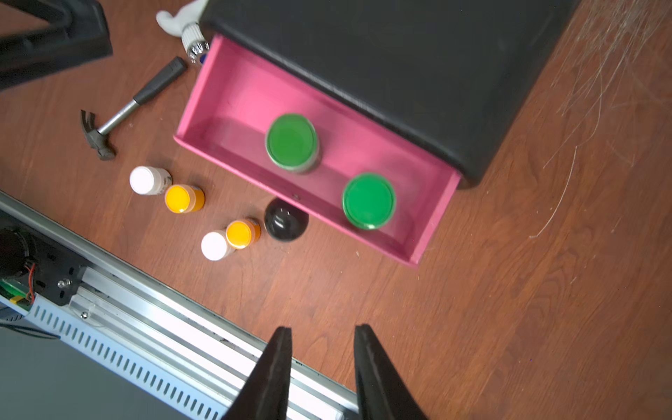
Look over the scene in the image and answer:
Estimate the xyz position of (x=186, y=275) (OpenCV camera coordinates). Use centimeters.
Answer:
(-19.7, 8.9, 33.0)

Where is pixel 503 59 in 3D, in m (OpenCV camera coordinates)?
(0.094, -0.073, 0.125)

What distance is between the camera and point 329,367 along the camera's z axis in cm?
32.0

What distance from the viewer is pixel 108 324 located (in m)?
0.33

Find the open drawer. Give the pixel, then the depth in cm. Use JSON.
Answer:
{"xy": [438, 215], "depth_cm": 14.4}

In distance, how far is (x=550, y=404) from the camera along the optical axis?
0.30m

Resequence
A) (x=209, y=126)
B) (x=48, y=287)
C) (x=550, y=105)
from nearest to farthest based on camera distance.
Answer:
1. (x=209, y=126)
2. (x=550, y=105)
3. (x=48, y=287)

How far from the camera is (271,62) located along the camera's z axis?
0.442ft

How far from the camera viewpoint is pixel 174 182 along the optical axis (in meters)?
0.33

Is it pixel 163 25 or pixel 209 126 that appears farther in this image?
pixel 163 25

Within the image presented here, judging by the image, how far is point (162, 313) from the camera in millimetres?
332

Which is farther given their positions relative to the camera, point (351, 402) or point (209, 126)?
point (351, 402)

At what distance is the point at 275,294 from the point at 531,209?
1.139ft

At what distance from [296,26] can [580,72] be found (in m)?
0.37

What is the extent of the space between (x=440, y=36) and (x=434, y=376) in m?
0.36

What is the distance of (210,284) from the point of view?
1.076 ft

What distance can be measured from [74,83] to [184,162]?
0.624 feet

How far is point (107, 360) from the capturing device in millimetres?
336
